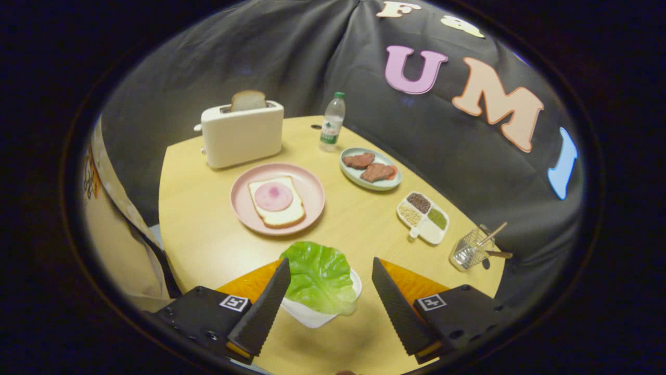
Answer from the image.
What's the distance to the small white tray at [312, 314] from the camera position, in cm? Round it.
About 19 cm.
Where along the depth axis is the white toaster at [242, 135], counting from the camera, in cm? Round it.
About 34 cm.
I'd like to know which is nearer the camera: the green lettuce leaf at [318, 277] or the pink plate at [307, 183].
The green lettuce leaf.
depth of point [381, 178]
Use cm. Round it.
About 51 cm.
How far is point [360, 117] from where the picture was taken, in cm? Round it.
About 77 cm.
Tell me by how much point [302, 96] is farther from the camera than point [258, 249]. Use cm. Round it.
About 54 cm.
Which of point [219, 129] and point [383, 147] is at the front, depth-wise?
Point [219, 129].
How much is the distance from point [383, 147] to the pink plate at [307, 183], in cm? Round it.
About 51 cm.
